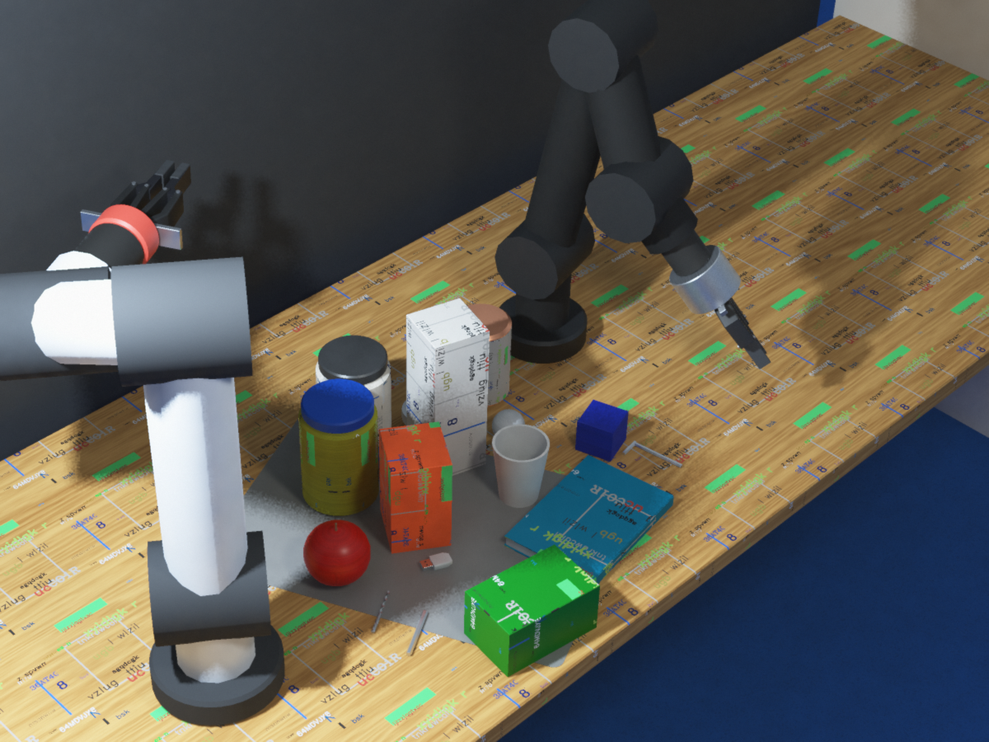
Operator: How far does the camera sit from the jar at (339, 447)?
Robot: about 204 cm
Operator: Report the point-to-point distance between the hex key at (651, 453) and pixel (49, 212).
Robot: about 76 cm
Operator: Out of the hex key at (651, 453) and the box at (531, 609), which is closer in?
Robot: the box
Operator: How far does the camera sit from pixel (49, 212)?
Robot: about 212 cm
